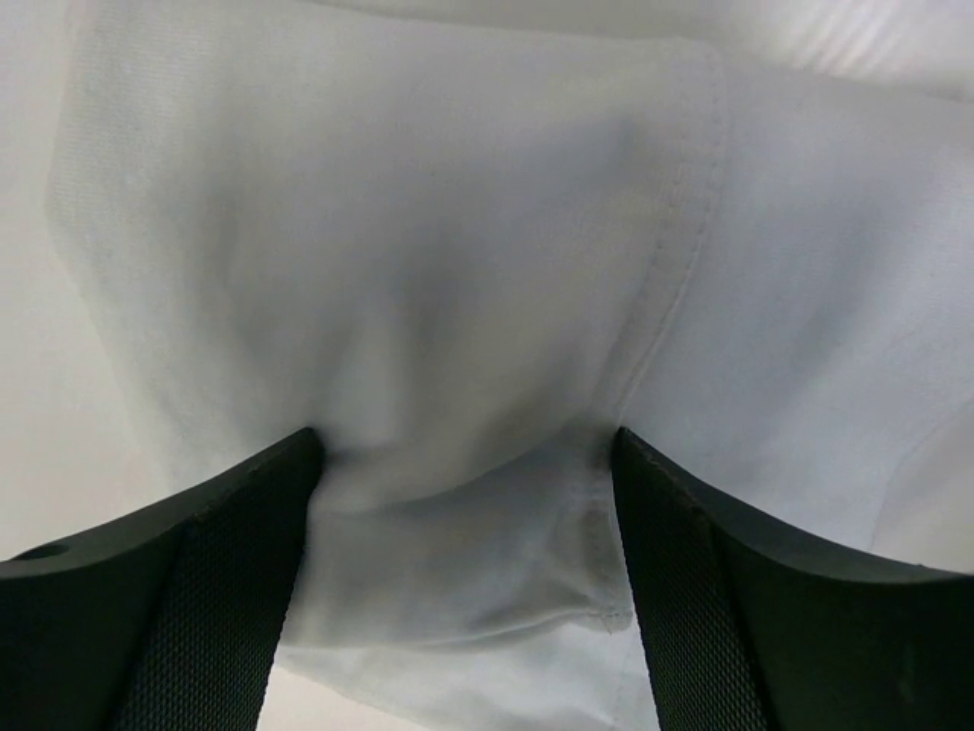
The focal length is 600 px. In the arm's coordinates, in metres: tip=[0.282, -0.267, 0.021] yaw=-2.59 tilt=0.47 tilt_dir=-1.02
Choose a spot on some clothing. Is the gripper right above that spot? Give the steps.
Clothing: at (464, 250)
Going straight down, the gripper lands at: (462, 438)
Error right in the image ≈ 0.001 m
Error up in the image ≈ 0.047 m
Image right, in the arm's axes = (cos(yaw), sin(yaw)) = (cos(-2.59), sin(-2.59)) = (-0.852, -0.524)
Image up, in the arm's axes = (-sin(yaw), cos(yaw)) = (0.524, -0.852)
Move = error right × image right + error up × image up = 0.001 × (-0.852, -0.524) + 0.047 × (0.524, -0.852) = (0.024, -0.041) m
New position = tip + move = (0.282, -0.267) + (0.024, -0.041) = (0.306, -0.308) m
Length of the move = √(0.024² + (-0.041)²) = 0.048 m
Lined up (within 0.02 m)? 0.048 ≥ 0.02, so no
